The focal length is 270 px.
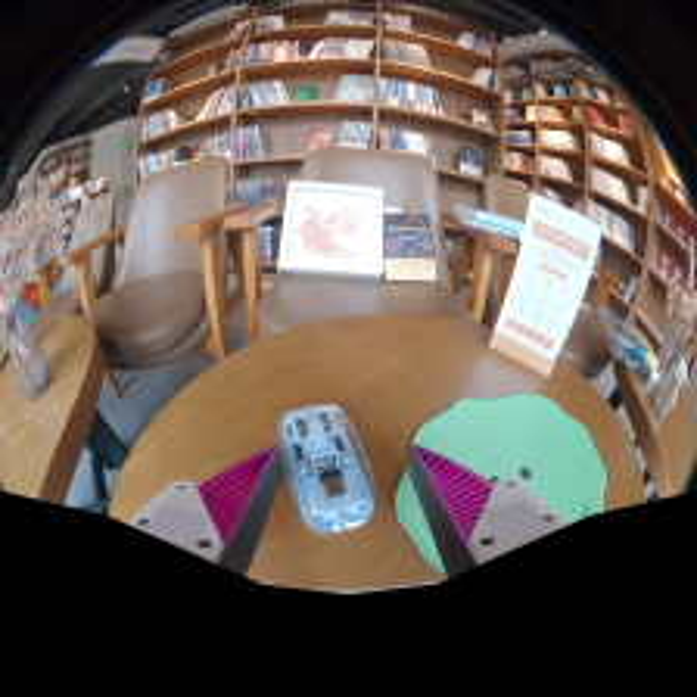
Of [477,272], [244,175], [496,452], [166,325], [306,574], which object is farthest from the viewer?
[244,175]

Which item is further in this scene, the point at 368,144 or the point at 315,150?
the point at 368,144

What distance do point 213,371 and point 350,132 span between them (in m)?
1.660

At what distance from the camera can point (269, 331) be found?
0.545 metres

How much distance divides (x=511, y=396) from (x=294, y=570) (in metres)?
0.279

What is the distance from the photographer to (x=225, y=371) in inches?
10.99

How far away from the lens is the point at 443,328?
14.90 inches

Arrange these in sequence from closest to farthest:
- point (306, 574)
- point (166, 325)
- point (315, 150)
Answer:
point (306, 574)
point (166, 325)
point (315, 150)

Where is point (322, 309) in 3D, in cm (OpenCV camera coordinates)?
(-5.8, -8.3, 59.1)

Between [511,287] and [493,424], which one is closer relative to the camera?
[493,424]

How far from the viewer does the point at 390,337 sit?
35.0cm

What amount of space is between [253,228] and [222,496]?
62.9cm

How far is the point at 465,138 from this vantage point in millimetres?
1410

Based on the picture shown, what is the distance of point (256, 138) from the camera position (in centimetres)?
125.6

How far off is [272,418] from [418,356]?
18.5cm

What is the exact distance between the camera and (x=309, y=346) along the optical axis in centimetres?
32.5

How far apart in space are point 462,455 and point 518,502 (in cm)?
14.1

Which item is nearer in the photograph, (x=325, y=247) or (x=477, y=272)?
(x=477, y=272)

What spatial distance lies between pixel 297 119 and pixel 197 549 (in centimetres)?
212.0

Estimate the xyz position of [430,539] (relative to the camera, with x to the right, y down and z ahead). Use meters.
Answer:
(0.059, 0.137, 0.151)

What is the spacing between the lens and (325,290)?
670mm

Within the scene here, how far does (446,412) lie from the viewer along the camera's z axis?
25.1 centimetres

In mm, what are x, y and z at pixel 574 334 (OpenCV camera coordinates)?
(685, -39, 611)
